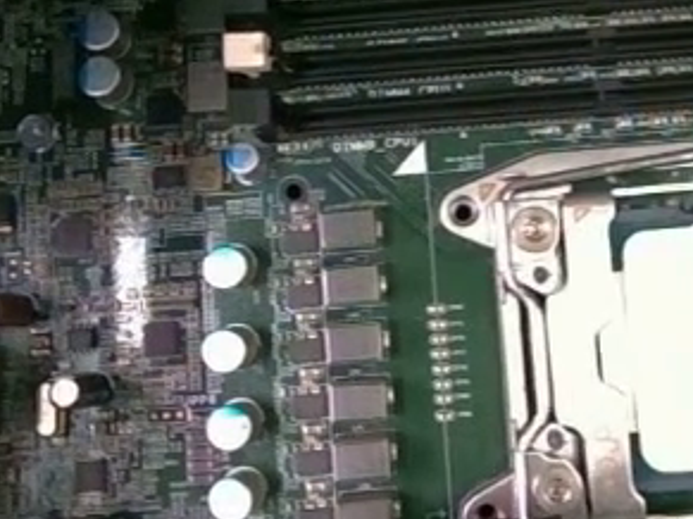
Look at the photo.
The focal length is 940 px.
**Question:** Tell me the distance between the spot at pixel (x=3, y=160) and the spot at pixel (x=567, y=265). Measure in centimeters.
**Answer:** 11.0 cm

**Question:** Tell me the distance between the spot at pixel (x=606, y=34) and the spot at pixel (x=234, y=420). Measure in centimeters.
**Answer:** 9.9 cm

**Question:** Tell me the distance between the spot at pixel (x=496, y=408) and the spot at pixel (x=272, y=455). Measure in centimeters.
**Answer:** 4.2 cm

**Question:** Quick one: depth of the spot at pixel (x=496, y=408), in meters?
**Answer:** 0.175 m

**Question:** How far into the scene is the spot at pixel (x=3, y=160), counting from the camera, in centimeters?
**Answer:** 19.0 cm

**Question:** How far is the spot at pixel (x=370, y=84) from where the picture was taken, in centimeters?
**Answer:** 17.9 cm

